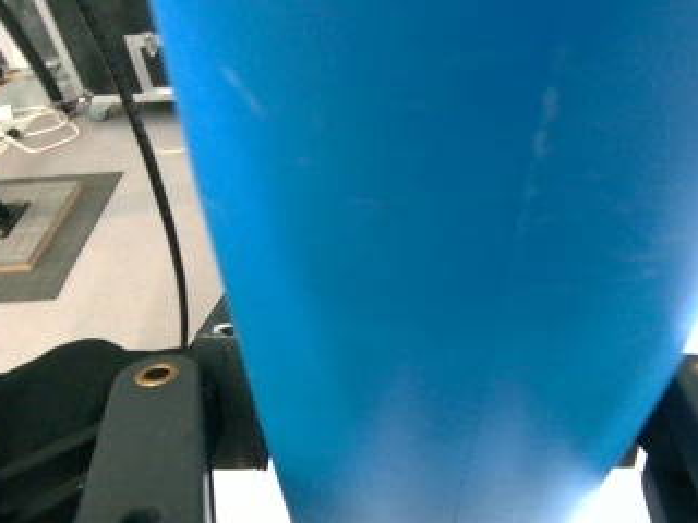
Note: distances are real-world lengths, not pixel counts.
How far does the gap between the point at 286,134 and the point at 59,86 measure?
103.91 inches

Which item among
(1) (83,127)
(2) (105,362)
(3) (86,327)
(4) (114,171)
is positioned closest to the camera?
(2) (105,362)

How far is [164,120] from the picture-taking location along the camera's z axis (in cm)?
190.7

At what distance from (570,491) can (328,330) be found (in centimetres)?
5.0

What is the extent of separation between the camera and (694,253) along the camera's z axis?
44 mm

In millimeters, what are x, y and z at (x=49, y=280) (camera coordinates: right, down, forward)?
(-821, 51, 1319)

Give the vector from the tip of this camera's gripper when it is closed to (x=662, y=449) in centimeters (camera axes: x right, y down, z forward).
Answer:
(3.6, 2.3, -4.1)

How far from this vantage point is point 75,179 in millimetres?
1689

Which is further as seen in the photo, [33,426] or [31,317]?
[31,317]

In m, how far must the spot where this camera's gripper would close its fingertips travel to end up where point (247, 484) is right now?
0.186

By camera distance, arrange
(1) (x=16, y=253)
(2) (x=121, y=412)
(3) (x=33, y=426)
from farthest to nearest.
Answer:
(1) (x=16, y=253) → (3) (x=33, y=426) → (2) (x=121, y=412)

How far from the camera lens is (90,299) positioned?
4.103ft

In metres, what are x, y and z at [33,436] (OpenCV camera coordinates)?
(-0.242, 0.135, 0.369)

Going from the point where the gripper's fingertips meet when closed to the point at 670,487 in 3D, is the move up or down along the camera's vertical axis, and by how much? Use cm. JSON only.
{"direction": "down", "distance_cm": 2.8}

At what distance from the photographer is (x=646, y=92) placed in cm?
3.4

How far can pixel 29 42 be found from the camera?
6.941 ft

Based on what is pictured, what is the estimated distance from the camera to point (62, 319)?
3.954ft

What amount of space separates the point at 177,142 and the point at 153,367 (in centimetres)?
186.2

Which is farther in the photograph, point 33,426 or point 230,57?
point 33,426

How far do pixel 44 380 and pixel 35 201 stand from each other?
1.443 metres

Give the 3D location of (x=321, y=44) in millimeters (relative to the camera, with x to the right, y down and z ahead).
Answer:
(-2, -16, 34)

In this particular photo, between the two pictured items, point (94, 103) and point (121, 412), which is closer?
point (121, 412)

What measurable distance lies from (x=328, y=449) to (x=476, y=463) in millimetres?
20

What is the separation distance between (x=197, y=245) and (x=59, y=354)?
3.122 feet

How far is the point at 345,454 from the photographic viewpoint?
0.210ft

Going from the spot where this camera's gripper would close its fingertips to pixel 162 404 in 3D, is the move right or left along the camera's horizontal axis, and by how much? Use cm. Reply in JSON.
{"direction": "left", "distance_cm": 3.9}

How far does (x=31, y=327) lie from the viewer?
1.191 metres
